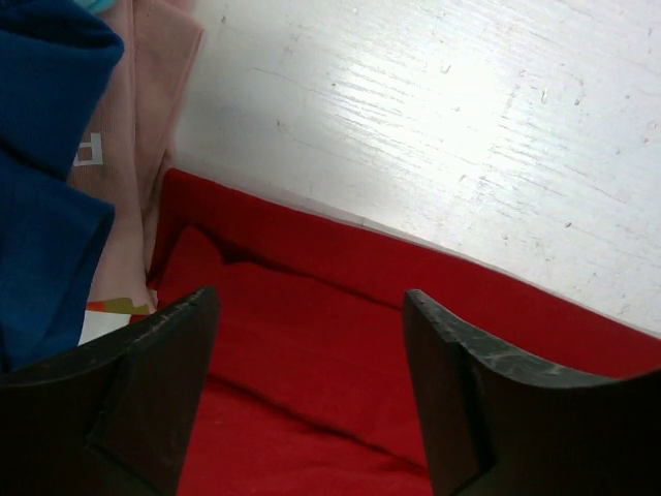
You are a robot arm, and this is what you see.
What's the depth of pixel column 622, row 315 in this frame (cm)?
It's about 23.7 cm away.
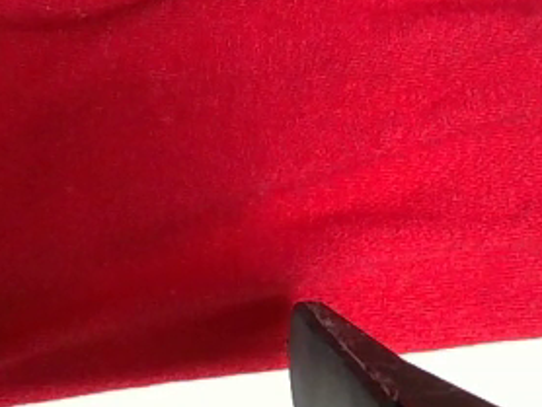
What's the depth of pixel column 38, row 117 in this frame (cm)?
It's about 14.1 cm away.
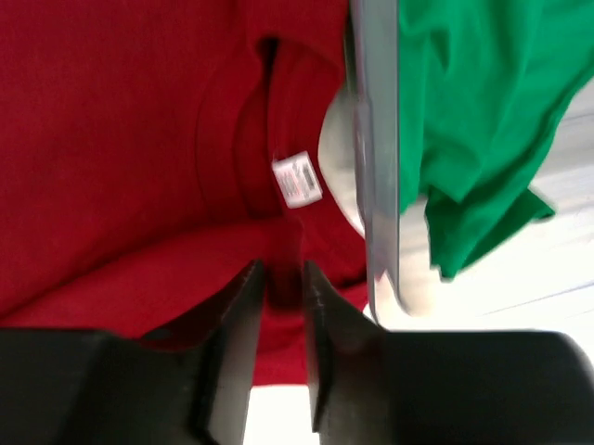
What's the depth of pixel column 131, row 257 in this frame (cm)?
It's about 20.5 cm away.
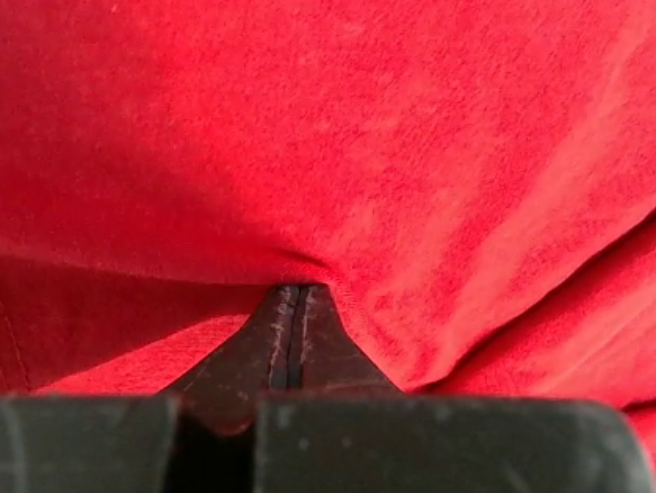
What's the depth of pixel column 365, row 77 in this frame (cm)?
It's about 12.5 cm away.
